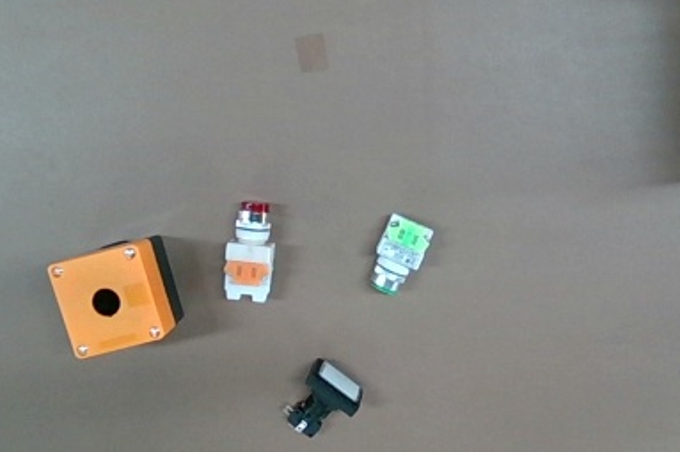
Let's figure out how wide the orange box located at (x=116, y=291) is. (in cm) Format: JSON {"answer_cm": 8.6}
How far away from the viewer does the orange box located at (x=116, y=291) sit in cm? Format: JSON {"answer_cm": 52.4}
